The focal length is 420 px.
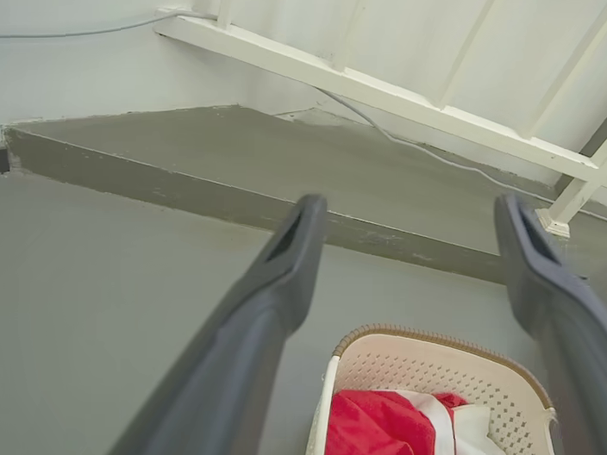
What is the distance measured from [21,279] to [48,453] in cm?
21.4

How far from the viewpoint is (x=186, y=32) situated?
0.65 m

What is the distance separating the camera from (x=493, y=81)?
89.9cm

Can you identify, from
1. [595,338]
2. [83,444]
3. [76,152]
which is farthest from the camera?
[76,152]

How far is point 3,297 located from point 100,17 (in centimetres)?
36.6

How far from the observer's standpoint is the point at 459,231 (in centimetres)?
76.1

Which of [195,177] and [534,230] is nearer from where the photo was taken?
[534,230]

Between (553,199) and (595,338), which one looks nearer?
(595,338)

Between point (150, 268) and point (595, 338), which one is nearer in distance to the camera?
point (595, 338)

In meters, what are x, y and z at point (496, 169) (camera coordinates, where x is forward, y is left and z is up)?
(0.987, -0.481, 0.144)

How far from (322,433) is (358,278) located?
1.128 ft

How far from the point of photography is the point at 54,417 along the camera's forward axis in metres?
0.49

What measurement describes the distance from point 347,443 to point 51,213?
1.655ft

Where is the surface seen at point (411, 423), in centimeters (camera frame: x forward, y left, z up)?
(48.4, -12.2, -22.3)

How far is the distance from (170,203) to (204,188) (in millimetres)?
64

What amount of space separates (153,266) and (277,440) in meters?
0.29

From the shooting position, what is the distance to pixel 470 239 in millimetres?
753

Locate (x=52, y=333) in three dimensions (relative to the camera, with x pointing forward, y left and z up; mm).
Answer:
(547, 278, -117)

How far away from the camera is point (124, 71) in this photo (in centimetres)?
67.3

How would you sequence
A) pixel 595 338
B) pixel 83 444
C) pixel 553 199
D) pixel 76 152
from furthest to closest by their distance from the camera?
1. pixel 553 199
2. pixel 76 152
3. pixel 83 444
4. pixel 595 338

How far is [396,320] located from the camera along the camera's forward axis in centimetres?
67.6

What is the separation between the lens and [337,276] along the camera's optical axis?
0.71m

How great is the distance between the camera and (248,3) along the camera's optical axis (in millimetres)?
695
